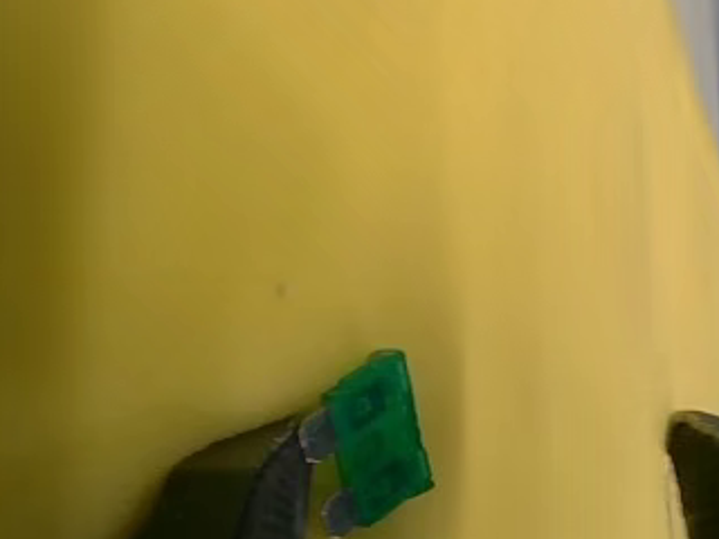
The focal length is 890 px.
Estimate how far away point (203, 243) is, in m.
0.09
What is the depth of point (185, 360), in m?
0.09
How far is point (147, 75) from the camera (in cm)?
8.4
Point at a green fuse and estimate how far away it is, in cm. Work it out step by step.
Location: (365, 421)
Edge pixels: (346, 377), (387, 513)
Size in the image = sqrt((387 - 346)**2 + (513 - 377)**2) = 142 px
True size ~ 1.8 cm
Depth = focal length * true size / size in the image = 890 * 1.8 / 142 = 11.3 cm
